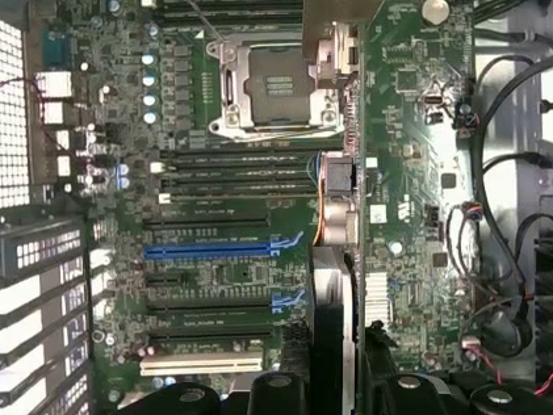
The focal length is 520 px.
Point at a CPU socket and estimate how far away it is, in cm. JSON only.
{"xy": [273, 100], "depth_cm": 36.9}
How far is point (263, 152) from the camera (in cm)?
37.1
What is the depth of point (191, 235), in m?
0.372
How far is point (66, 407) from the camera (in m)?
0.330
